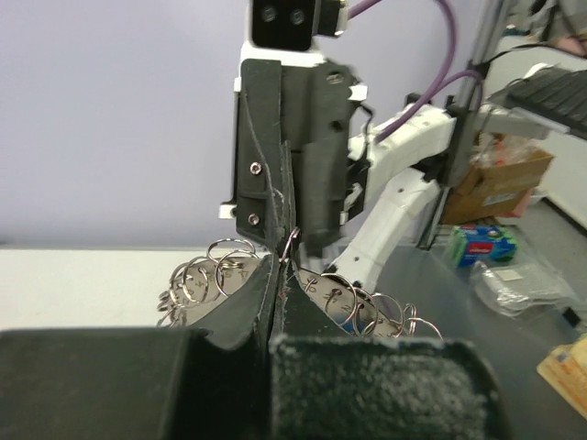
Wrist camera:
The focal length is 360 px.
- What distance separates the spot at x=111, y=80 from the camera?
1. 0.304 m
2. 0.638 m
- 2
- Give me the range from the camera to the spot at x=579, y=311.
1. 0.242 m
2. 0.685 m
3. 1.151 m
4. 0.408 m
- 2
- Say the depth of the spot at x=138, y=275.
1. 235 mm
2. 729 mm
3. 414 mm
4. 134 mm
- 2
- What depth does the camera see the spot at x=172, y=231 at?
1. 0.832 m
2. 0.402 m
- 1
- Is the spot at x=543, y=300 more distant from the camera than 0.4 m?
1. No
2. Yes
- 2
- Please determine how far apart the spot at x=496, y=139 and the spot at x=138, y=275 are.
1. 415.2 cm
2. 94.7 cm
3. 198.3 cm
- 2
